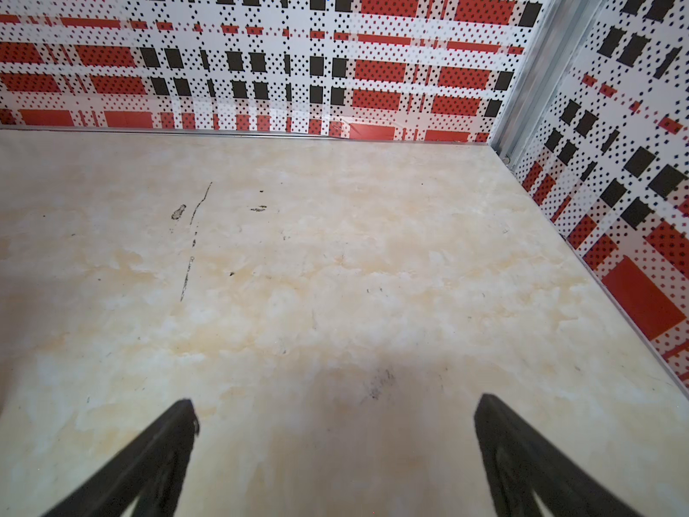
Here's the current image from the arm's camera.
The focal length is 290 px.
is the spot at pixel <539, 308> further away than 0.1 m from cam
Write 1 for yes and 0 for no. 1
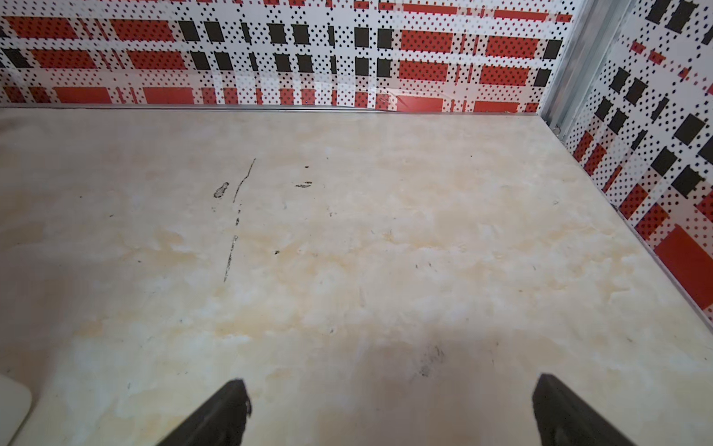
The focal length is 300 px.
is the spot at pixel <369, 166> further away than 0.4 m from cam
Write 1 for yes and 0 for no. 0
